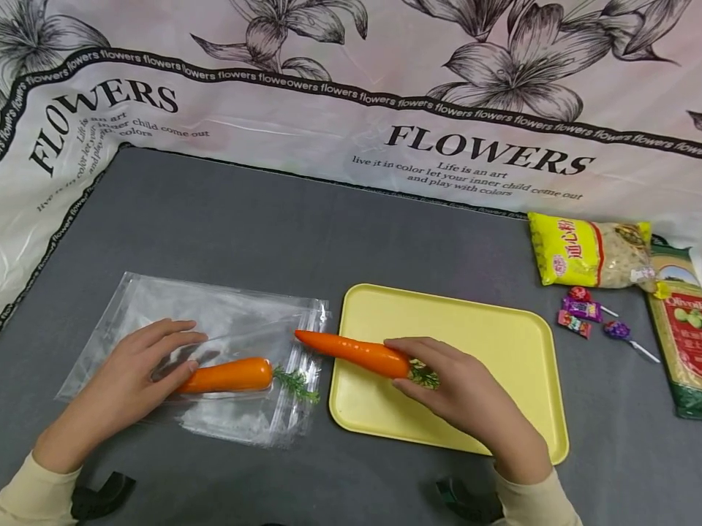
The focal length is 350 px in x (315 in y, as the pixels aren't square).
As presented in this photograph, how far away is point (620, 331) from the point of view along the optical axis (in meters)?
0.575

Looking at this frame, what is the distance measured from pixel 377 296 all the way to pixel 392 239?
131 mm

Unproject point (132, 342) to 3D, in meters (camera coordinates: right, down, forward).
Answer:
(-0.236, 0.096, 0.358)

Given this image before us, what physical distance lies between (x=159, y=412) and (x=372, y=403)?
0.897 ft

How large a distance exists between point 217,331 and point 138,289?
141mm

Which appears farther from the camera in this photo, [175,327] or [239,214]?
[239,214]

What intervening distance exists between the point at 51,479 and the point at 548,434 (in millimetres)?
556

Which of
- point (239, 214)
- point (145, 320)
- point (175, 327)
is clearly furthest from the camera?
point (239, 214)

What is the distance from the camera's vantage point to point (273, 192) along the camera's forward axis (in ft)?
2.024

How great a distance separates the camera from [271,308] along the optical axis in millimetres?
498

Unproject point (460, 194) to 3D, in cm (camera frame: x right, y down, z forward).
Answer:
(19.1, -13.6, 66.2)

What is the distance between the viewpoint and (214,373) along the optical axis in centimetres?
42.8

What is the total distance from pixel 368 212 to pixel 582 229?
34.3 cm

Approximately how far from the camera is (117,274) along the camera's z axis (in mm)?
484

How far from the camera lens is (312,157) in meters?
0.601

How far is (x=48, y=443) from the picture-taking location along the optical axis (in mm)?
288

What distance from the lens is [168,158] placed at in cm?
61.0

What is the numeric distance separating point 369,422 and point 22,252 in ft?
1.668

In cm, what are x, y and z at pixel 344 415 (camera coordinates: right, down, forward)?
(-0.9, 21.7, 45.8)

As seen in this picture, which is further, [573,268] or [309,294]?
[573,268]

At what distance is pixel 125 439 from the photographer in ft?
1.309

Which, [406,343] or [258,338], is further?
[258,338]

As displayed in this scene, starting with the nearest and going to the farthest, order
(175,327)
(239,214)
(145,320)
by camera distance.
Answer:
1. (175,327)
2. (145,320)
3. (239,214)
